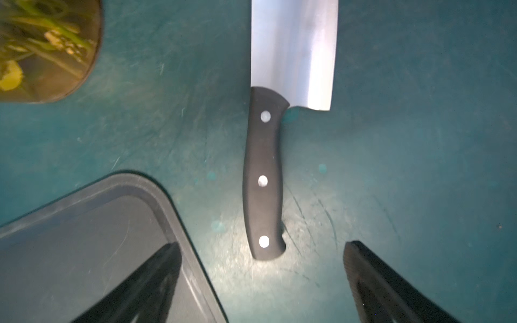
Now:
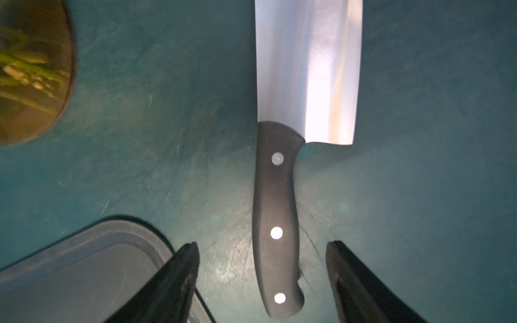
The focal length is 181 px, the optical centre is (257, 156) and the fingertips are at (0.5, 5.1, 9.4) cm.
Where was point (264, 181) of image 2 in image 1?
[254, 136]
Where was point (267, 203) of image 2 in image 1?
[256, 155]
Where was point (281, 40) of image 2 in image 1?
[272, 21]
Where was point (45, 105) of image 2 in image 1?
[74, 68]
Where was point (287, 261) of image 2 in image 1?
[271, 207]
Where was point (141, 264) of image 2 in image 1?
[144, 215]
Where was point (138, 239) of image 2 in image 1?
[143, 192]
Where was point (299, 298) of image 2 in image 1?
[281, 244]
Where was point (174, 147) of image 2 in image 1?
[180, 109]
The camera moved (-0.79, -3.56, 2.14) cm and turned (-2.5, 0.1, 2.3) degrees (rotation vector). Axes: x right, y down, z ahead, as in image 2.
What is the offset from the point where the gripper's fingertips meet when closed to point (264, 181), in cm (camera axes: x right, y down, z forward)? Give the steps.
In image 1: (254, 136)
Lens distortion: small
With the camera's turn undone = (254, 136) rotated by (2.5, -0.1, -2.3) degrees = (253, 128)
Shift in y = 128 - 181 = -53 px
Pixels from centre = 128 - 156 = -28 px
Depth = (focal length * move down - pixels from centre * move ahead) / shift = (181 * (-3.56) - (-28) * 2.14) / (-53) = (-644.36 - (-59.92)) / (-53) = -584.44 / (-53) = 11.0 cm
Right of the camera = (x - centre x) * depth / focal length = (264 - 257) * 11.0 / 181 = 0.4 cm
Down from the camera = (y - centre y) * depth / focal length = (181 - 156) * 11.0 / 181 = 1.5 cm
Offset = (right, down, depth) - fingertips = (0.4, 1.5, 11.0) - (0.5, 5.1, 9.4) = (-0.1, -3.6, 1.6) cm
Between the fingers? no
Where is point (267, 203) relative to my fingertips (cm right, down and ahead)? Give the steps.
In image 1: (256, 155)
Lens distortion: small
With the camera's turn undone = (256, 155) rotated by (2.5, -0.1, -2.3) degrees = (255, 147)
Shift in y = 147 - 203 = -56 px
Pixels from centre = 147 - 156 = -9 px
Depth = (focal length * move down - pixels from centre * move ahead) / shift = (181 * (-3.56) - (-9) * 2.14) / (-56) = (-644.36 - (-19.26)) / (-56) = -625.1 / (-56) = 11.2 cm
Right of the camera ~ 0.6 cm
Down from the camera ~ 2.7 cm
Offset = (right, down, depth) - fingertips = (0.6, 2.7, 11.2) - (0.5, 5.1, 9.4) = (0.1, -2.4, 1.8) cm
Between the fingers? no
